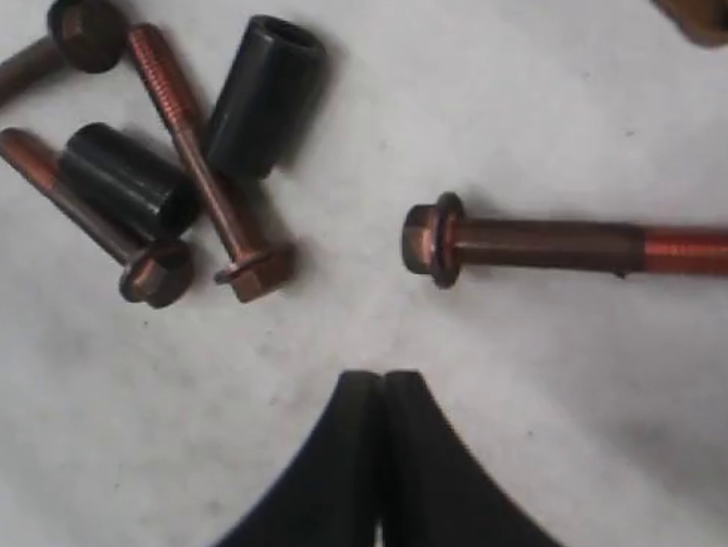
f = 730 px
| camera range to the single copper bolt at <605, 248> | 140 millimeters |
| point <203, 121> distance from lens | 186 millimeters |
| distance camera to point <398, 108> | 163 millimeters |
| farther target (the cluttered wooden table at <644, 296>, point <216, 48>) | no cluttered wooden table in this image |
